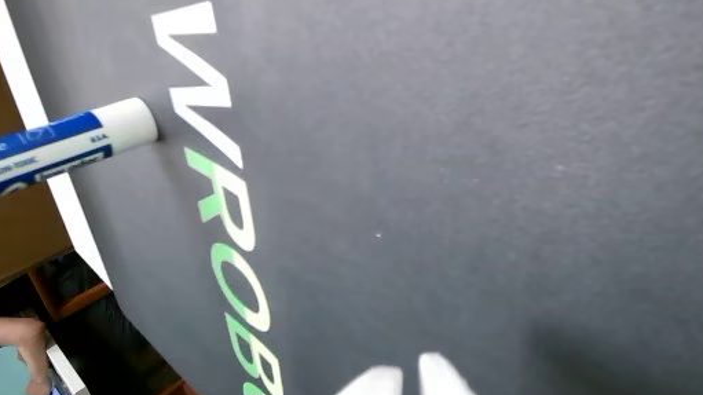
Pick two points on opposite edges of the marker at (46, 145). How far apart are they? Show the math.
Actual span ≈ 1.6 cm
Edge pixels: (40, 127), (57, 173)
Apparent span = √((57 - 40)² + (173 - 127)²) = 49 px
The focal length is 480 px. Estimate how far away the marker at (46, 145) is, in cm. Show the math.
Distance = focal length × actual span / apparent span = 480 × 1.6 / 49 = 15.7 cm
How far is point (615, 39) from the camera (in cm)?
6.5
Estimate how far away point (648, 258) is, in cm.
7.3
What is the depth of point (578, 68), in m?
0.070
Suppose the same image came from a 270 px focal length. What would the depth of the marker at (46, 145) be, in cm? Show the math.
Distance = focal length × actual span / apparent span = 270 × 1.6 / 49 = 8.8 cm
